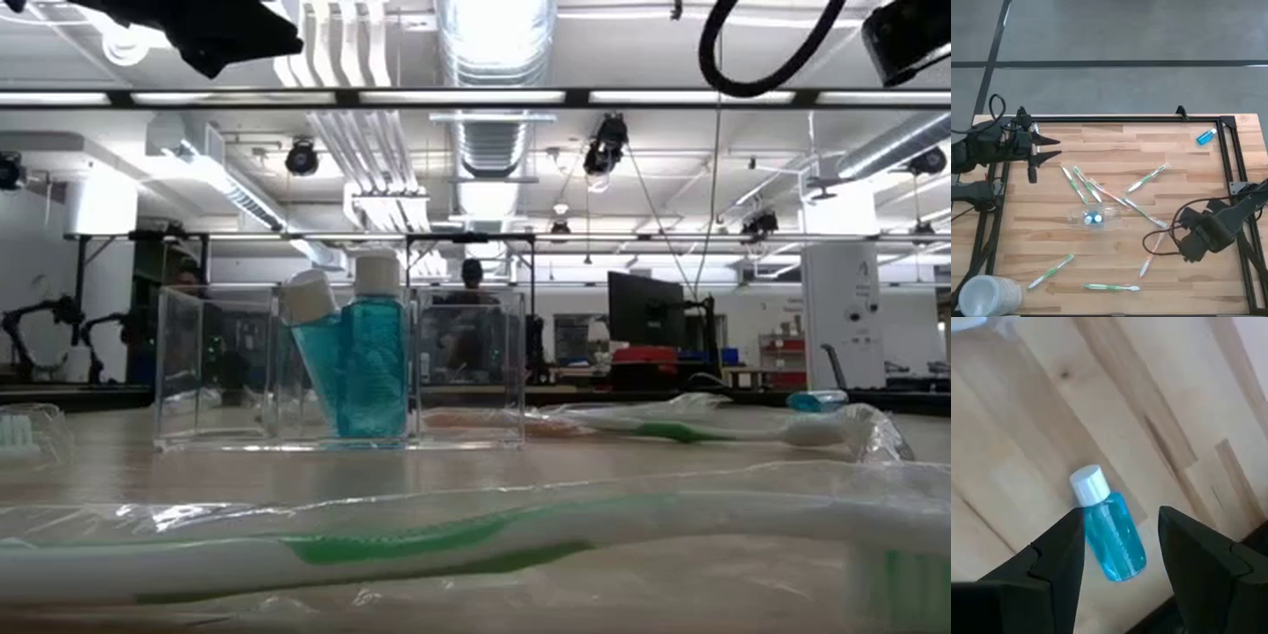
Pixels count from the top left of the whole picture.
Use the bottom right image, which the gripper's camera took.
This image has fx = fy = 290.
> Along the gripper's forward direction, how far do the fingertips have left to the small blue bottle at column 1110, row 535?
Still 0.078 m.
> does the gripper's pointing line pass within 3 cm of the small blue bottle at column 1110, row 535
No.
